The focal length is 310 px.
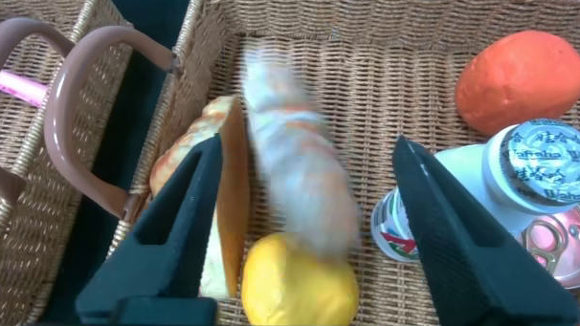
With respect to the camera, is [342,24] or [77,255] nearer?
[77,255]

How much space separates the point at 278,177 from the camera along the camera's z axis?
20.5cm

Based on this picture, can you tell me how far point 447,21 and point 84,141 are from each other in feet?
1.081

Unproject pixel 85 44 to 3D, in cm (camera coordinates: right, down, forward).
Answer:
(-10.9, -6.3, 16.2)

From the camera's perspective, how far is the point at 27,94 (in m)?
0.268

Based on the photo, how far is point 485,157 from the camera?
0.115 meters

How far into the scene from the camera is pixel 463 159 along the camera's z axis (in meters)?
0.129

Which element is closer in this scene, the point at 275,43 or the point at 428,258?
the point at 428,258

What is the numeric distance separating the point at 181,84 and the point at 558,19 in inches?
12.16

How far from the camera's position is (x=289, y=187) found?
0.198 metres

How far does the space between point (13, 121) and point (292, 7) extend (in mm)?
281

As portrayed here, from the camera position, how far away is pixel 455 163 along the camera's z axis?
132 millimetres

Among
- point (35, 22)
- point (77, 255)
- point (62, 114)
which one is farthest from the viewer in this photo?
point (77, 255)

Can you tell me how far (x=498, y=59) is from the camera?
214 mm

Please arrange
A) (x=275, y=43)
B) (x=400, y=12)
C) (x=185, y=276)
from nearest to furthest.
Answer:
(x=185, y=276), (x=400, y=12), (x=275, y=43)

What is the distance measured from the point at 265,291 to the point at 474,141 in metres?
0.215

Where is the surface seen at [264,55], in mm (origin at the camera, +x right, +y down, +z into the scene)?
(-25, -104, 302)

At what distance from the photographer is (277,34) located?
0.307m

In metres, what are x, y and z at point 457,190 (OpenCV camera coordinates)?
(0.051, 0.009, 0.096)

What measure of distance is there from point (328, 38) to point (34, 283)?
0.318 metres

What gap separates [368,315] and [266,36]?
0.861 ft

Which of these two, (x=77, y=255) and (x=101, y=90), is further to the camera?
(x=101, y=90)

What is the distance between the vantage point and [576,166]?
4.02 inches
